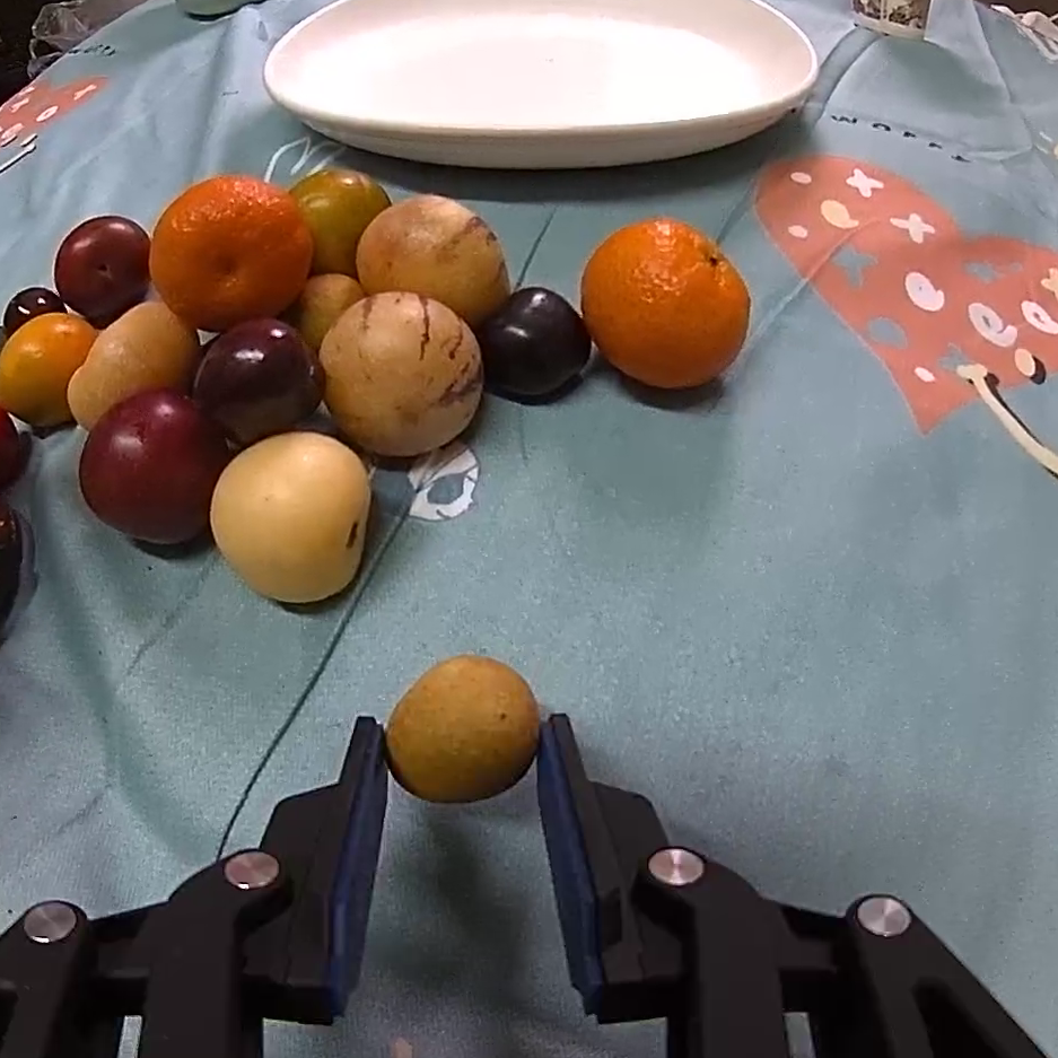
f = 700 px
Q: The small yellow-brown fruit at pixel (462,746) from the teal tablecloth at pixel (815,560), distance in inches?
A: 4.1
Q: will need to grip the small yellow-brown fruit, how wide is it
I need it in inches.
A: 1.0
